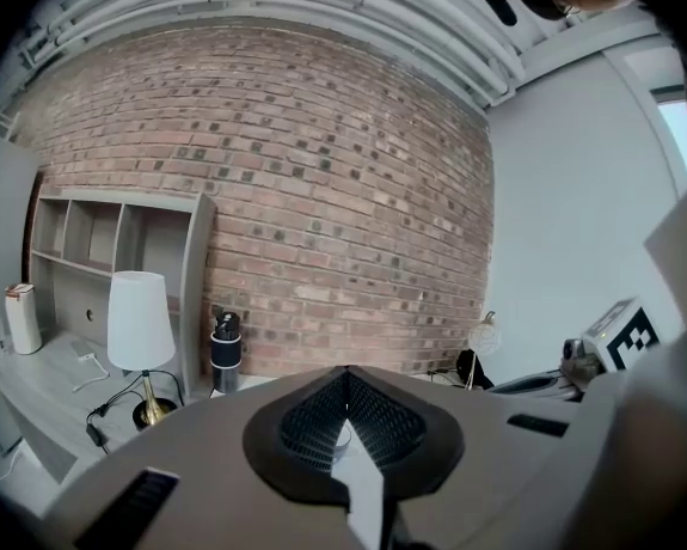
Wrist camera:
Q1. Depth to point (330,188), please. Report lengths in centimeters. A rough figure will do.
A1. 62

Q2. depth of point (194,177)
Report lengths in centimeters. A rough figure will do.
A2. 48

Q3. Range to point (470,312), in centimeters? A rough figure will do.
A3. 90

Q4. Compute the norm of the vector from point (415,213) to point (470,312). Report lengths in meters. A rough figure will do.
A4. 0.66

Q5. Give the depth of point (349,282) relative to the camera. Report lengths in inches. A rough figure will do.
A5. 26

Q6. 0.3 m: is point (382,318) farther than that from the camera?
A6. yes

